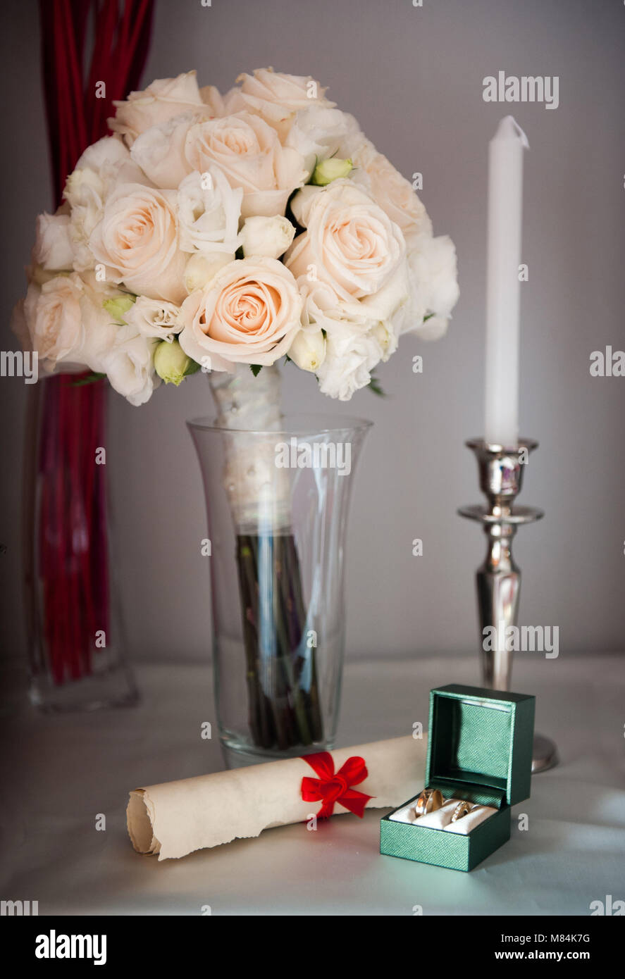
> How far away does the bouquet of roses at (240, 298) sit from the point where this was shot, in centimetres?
76.8 cm, roughly.
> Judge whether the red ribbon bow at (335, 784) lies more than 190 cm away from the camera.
no
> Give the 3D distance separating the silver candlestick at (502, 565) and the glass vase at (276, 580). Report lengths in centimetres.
Approximately 13.9 cm.
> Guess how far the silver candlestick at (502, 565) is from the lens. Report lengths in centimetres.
The camera is 88.3 cm from the silver candlestick at (502, 565).
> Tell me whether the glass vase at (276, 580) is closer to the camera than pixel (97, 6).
yes
